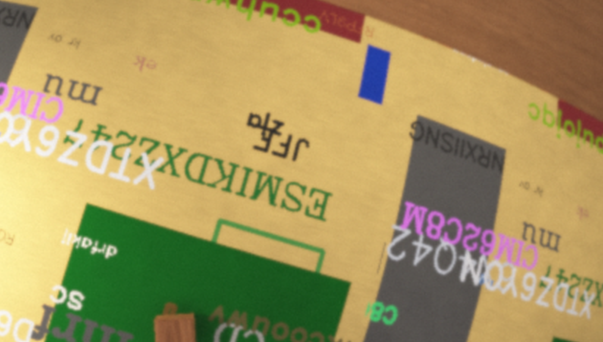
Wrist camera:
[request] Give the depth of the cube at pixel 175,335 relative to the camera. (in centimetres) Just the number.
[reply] 26.2
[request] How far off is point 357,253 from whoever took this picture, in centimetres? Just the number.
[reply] 31.7
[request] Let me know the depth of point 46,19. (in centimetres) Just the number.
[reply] 30.0
